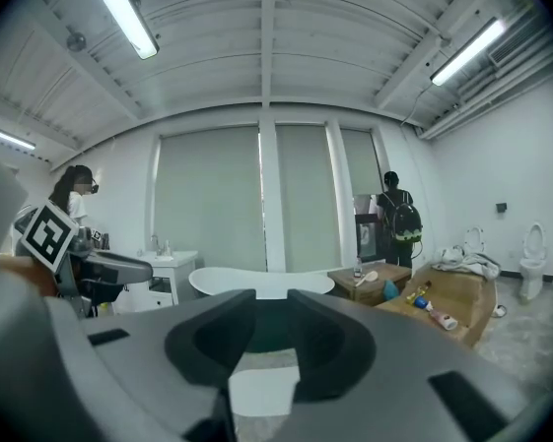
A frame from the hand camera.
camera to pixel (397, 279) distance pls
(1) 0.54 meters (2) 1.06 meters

(2) 1.06 meters

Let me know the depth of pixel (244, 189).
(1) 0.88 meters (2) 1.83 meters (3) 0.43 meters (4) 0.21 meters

(2) 1.83 meters

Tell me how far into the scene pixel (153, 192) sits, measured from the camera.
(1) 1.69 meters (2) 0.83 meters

(1) 1.69 meters

